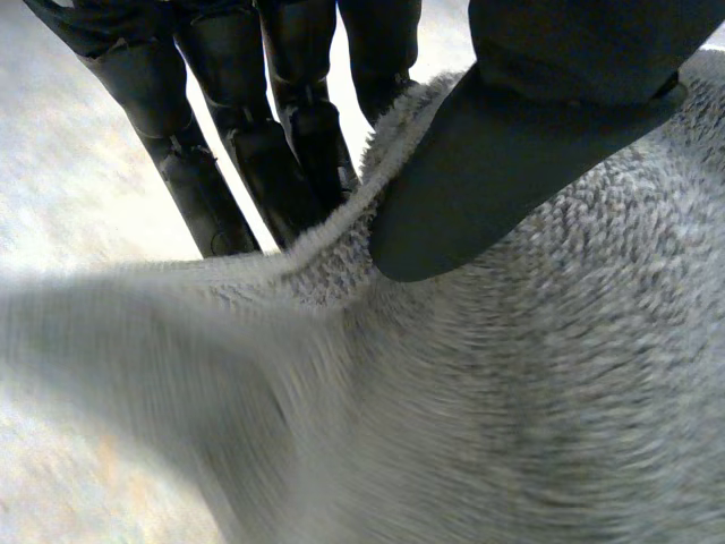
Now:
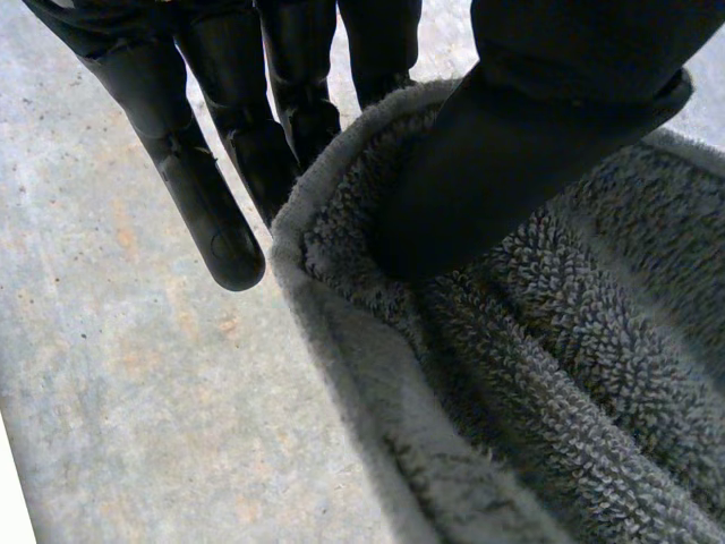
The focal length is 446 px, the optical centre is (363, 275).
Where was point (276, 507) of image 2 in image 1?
out of view
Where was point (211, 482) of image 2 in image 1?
out of view
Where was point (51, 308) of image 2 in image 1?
out of view
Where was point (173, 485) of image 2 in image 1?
out of view
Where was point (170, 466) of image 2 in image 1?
out of view
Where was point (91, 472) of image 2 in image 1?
out of view
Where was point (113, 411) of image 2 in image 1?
out of view
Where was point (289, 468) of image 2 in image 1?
out of view
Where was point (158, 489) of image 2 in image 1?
out of view
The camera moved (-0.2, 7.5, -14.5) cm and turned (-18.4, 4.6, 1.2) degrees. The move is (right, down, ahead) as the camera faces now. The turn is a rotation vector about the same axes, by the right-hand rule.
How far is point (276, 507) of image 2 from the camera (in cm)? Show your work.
Match in image 1: out of view, so can't triangulate
Depth ≈ 64.3 cm
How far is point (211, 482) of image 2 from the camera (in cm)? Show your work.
Match in image 1: out of view, so can't triangulate
Depth ≈ 63.4 cm
